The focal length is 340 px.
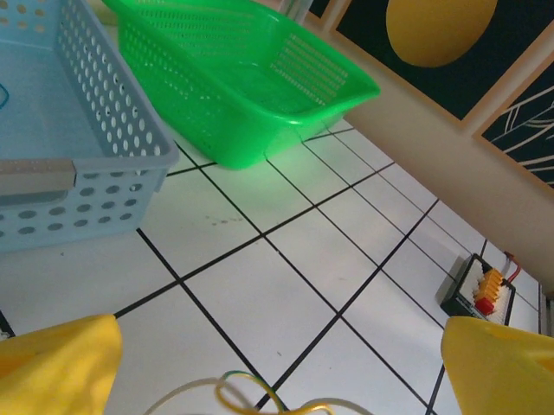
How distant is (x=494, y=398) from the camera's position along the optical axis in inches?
2.93

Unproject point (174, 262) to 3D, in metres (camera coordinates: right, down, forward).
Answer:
(-0.077, 0.041, 0.262)

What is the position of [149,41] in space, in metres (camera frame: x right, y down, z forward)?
(-0.115, -0.154, 0.310)

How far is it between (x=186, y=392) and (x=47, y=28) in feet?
1.26

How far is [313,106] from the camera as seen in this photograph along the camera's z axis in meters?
0.60

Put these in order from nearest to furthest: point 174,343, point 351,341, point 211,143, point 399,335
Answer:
point 174,343, point 351,341, point 399,335, point 211,143

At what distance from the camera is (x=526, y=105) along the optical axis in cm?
54.8

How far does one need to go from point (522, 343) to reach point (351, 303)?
25.0 centimetres

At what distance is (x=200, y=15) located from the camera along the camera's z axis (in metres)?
0.47

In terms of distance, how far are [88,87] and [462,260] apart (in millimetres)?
501

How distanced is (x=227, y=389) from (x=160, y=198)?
16.7cm

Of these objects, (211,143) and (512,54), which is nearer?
(211,143)

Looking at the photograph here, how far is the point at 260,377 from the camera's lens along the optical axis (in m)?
0.23

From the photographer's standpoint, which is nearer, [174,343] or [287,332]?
[174,343]

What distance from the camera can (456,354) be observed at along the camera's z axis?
0.09 meters

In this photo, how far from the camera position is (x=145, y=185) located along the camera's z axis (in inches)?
8.86

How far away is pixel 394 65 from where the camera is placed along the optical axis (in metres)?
0.65

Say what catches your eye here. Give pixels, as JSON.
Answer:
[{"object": "cables", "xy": [255, 399]}]
